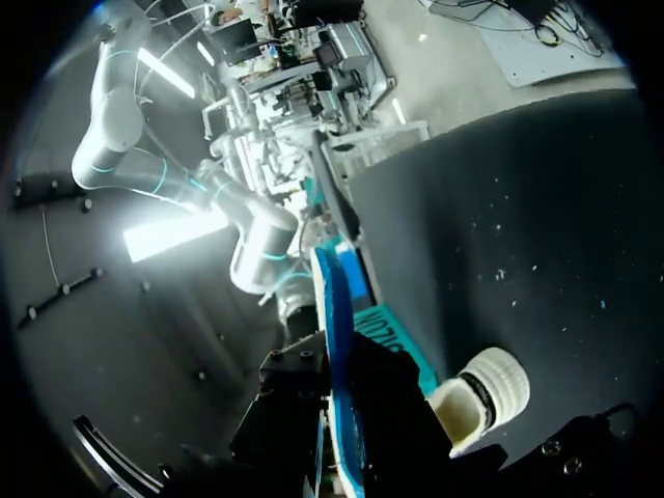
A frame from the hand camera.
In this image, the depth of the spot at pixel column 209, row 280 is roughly three hundred twenty-six centimetres.
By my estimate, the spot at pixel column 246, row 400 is two hundred eighty-nine centimetres from the camera.
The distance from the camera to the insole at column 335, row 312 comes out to nine centimetres.
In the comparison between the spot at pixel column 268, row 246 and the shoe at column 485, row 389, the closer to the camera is the shoe at column 485, row 389.
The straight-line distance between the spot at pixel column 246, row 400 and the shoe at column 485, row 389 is four hundred two centimetres.
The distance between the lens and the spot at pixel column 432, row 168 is eighteen centimetres.
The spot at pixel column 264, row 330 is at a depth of four hundred thirty centimetres.
